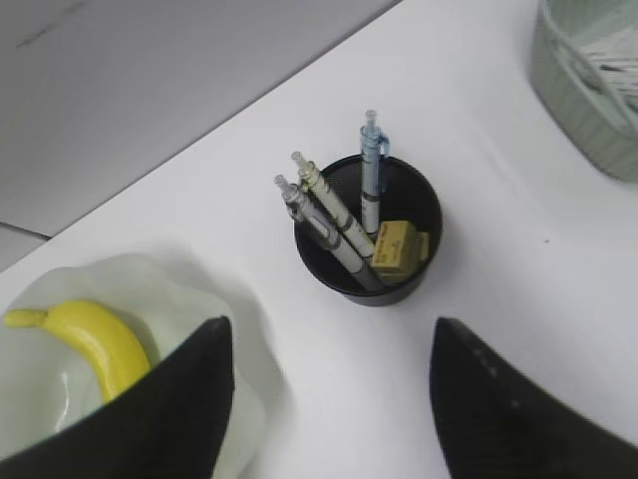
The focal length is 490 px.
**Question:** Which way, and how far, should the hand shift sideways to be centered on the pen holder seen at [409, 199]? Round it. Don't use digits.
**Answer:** Right five centimetres

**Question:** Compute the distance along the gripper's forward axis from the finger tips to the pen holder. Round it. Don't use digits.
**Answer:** Eighteen centimetres

